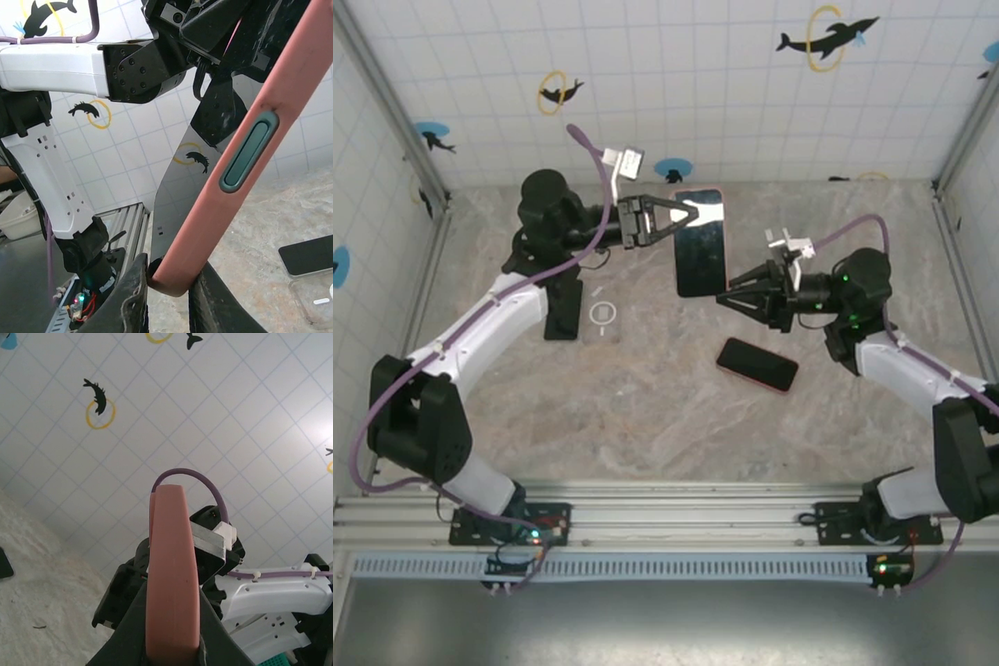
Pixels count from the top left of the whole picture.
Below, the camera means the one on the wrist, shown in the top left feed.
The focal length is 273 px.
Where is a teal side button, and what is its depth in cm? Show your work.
Location: (247, 161)
Edge pixels: (225, 191), (274, 111)
Span in pixels = √((274 - 225)² + (191 - 111)²) = 94 px
Real span ≈ 2.2 cm
Distance = focal length · real span / span in pixels = 273 · 2.2 / 94 = 6.4 cm
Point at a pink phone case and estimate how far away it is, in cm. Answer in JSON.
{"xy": [265, 104], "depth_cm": 6.1}
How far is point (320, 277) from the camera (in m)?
0.407
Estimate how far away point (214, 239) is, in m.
0.074
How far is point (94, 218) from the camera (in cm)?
50.7
